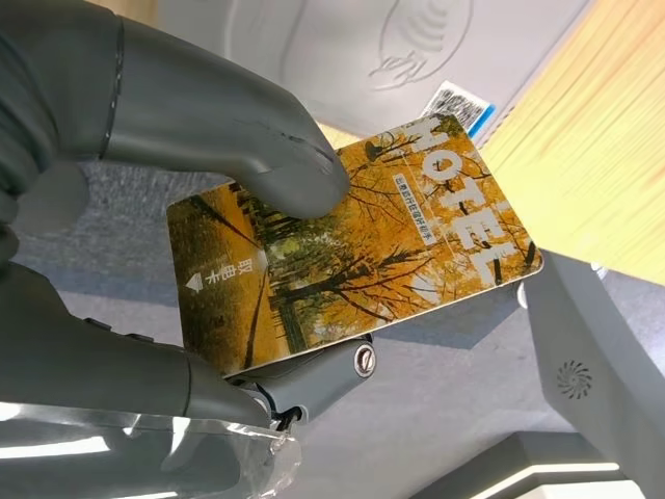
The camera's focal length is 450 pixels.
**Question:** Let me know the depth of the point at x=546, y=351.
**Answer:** 1208 millimetres.

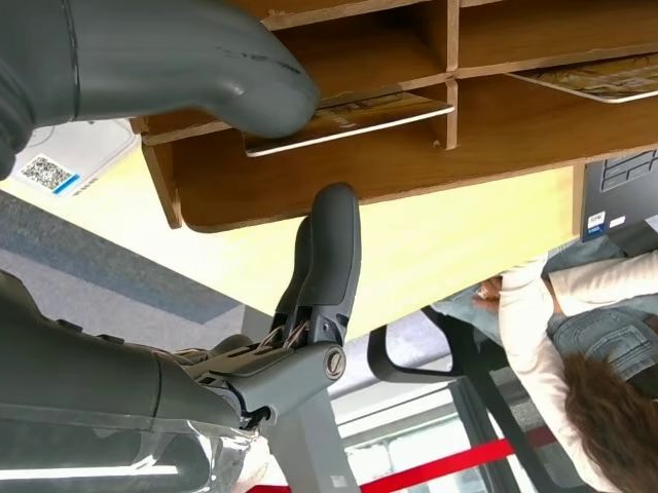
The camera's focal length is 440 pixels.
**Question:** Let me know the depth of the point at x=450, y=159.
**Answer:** 165 millimetres.

